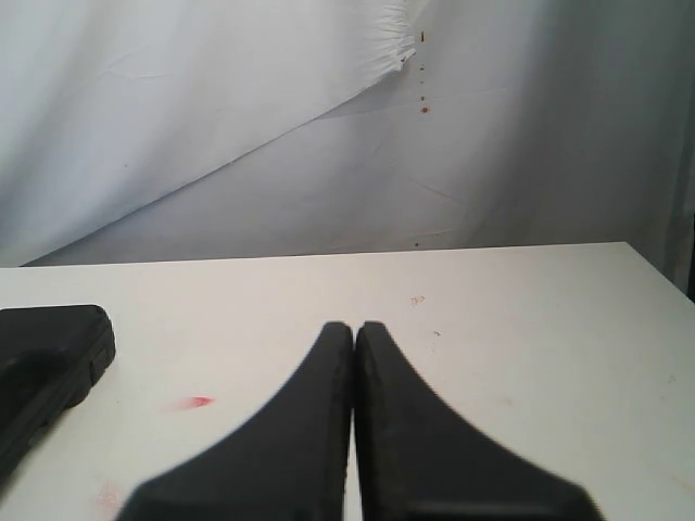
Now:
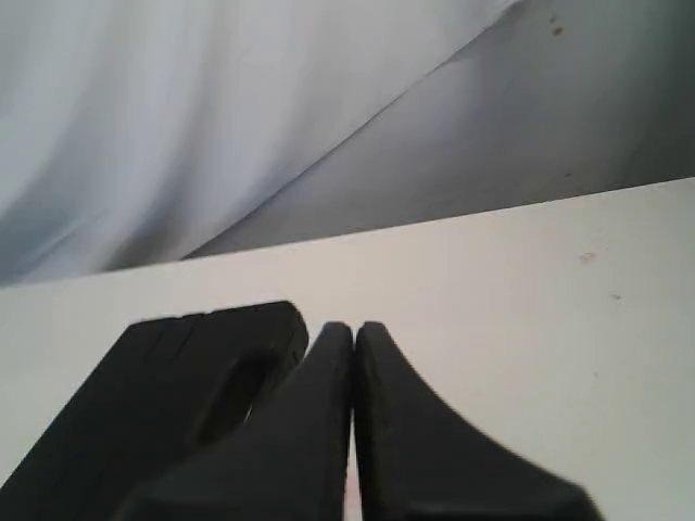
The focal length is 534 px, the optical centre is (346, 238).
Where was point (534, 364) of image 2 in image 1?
hidden
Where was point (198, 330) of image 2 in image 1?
out of view
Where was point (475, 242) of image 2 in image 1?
[320, 279]
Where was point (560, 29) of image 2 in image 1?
[427, 109]
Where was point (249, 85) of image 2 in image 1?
[114, 95]
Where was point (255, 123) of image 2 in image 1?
[114, 137]
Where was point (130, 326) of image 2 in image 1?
out of view
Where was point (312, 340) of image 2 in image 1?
[120, 356]
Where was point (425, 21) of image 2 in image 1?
[305, 73]
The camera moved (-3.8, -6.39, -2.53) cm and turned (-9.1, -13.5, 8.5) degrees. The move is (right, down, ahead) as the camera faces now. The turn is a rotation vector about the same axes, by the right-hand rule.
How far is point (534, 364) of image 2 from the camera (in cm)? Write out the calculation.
In image 1: hidden, so can't triangulate
Estimated depth ≈ 47.4 cm
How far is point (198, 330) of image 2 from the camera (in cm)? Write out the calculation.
In image 1: out of view, so can't triangulate
Estimated depth ≈ 57.3 cm
